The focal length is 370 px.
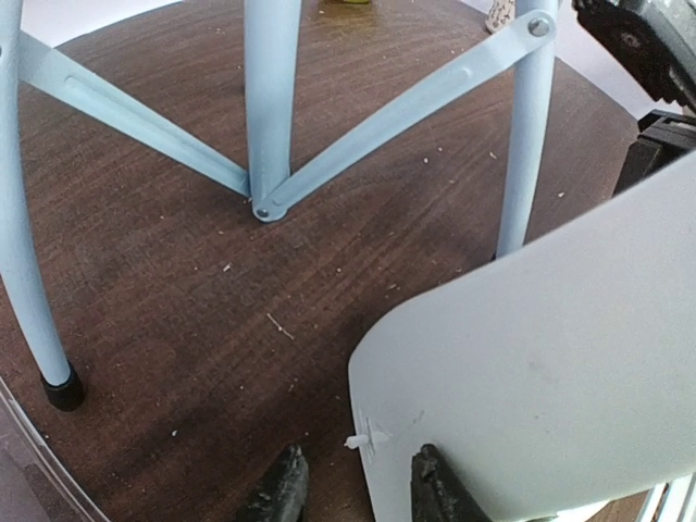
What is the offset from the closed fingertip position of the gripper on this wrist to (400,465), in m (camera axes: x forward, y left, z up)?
(0.015, -0.013, -0.010)

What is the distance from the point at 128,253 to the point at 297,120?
15.5cm

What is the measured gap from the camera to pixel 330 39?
0.340 m

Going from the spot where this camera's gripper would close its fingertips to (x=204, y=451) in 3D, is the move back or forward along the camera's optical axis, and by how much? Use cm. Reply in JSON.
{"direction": "forward", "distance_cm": 4.7}

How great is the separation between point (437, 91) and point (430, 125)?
19.4 cm

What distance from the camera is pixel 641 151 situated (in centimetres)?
12.4

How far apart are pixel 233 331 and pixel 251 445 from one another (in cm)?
5.6

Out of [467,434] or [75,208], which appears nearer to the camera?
[467,434]

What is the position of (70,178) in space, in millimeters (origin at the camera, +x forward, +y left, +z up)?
(196, 200, 65)

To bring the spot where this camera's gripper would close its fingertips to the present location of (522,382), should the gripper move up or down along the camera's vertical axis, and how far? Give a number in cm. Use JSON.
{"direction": "up", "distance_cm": 3.0}

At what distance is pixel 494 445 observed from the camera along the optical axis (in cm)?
7.3

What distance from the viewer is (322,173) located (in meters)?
0.145

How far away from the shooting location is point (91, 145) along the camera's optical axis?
8.44 inches

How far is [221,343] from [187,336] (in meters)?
0.018

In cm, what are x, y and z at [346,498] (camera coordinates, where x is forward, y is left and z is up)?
(14.1, 0.5, -10.0)

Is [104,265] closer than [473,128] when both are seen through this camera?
Yes

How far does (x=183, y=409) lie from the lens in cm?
14.7

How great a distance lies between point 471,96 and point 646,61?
0.262 meters

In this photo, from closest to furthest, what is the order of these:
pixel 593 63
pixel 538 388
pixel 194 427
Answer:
pixel 538 388, pixel 194 427, pixel 593 63

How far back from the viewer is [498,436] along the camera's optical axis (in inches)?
2.84

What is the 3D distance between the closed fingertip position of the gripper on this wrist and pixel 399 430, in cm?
1.8

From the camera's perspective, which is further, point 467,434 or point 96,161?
point 96,161

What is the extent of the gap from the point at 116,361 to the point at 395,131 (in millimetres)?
164

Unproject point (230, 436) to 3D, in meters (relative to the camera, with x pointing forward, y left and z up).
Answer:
(0.146, 0.057, -0.073)

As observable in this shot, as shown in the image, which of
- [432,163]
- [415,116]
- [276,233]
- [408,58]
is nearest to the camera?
[415,116]

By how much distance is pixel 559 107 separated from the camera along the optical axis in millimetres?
369

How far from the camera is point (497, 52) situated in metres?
0.090
